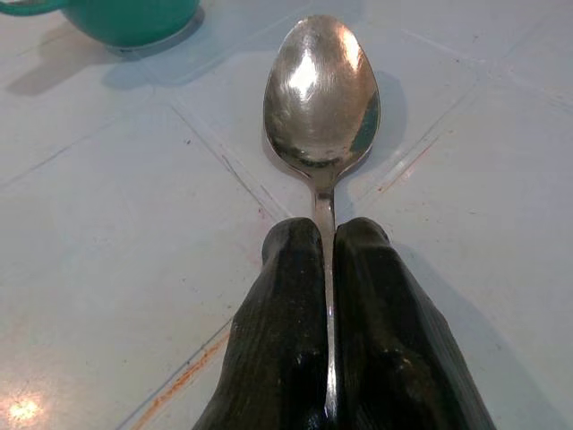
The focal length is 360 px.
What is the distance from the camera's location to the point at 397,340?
0.06 meters

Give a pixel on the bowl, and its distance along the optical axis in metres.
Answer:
(131, 20), 0.169 metres

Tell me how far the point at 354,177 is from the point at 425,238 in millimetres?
31

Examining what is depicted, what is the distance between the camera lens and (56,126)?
0.521 feet

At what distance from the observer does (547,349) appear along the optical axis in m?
0.09

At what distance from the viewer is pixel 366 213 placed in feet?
0.38

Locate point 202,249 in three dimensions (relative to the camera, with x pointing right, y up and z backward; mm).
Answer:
(-26, -12, -113)

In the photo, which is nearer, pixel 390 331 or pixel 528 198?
pixel 390 331

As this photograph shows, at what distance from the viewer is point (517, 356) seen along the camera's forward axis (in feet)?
0.29

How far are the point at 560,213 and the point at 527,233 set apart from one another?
0.01 meters

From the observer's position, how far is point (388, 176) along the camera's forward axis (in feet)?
0.40

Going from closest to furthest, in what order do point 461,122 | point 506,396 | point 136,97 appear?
point 506,396 → point 461,122 → point 136,97

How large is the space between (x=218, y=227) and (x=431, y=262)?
0.214ft

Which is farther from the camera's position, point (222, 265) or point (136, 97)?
point (136, 97)

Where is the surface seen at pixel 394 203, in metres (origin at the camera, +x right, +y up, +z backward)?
(0.035, 0.002, -0.116)

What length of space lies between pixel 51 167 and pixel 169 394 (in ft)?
0.34

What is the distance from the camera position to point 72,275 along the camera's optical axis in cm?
11.2

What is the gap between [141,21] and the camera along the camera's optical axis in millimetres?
171
